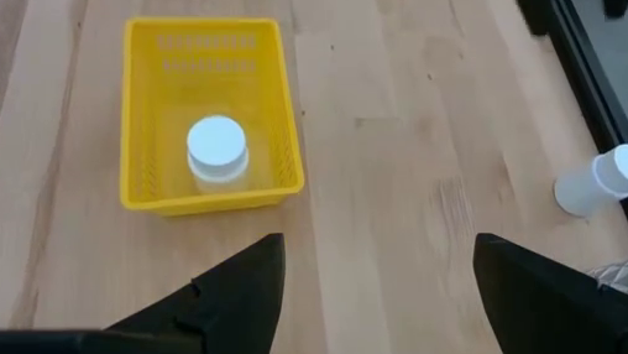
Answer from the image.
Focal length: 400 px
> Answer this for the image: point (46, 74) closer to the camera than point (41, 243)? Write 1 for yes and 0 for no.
0
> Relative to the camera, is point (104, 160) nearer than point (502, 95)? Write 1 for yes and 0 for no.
1
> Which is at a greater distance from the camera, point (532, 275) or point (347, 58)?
Point (347, 58).
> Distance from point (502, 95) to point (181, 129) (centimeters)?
31.4 cm.
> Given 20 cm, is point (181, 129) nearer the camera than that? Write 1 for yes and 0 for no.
0
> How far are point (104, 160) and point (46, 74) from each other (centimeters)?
9.4 cm.
